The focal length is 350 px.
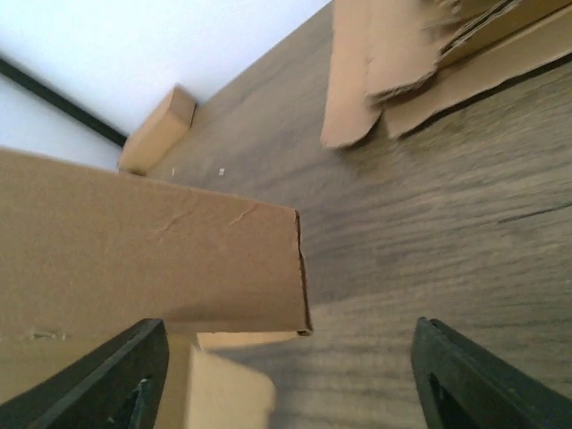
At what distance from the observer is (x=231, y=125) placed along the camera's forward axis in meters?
0.52

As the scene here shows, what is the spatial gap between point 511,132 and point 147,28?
0.60m

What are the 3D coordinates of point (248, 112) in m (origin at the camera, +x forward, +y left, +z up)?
(0.496, 0.050, 0.146)

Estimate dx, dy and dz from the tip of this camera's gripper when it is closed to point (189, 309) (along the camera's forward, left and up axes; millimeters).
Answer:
(23, 34, 2)

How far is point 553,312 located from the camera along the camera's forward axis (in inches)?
5.81

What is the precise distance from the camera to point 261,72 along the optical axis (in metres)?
0.54

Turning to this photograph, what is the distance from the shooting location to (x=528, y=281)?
159 mm

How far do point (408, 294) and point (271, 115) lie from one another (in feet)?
1.01

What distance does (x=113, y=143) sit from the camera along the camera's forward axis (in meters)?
0.83

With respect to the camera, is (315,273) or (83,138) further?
(83,138)

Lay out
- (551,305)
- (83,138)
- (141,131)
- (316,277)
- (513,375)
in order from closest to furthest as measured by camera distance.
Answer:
(513,375) → (551,305) → (316,277) → (141,131) → (83,138)

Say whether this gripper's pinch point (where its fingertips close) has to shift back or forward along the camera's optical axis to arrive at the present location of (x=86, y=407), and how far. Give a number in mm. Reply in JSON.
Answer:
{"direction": "back", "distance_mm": 31}

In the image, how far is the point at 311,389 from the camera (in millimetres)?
212

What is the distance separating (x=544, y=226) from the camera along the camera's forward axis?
6.51 inches

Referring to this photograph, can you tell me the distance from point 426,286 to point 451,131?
10.7cm

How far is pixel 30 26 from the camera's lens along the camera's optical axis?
2.045ft

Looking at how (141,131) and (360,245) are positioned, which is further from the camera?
(141,131)

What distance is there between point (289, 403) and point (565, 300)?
160 mm

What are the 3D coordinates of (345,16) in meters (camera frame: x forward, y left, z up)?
(0.413, -0.073, 0.236)

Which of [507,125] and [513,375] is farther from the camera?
[507,125]

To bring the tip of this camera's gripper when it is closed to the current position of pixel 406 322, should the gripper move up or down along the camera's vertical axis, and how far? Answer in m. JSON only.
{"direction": "down", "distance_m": 0.025}

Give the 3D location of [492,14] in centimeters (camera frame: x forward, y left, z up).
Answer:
(18.8, -11.4, 10.9)

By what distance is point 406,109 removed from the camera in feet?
0.84

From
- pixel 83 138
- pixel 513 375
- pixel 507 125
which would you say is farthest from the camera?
pixel 83 138

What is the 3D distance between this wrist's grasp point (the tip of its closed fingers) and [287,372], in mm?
153

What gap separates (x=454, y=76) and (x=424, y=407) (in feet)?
0.73

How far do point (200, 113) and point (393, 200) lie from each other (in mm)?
515
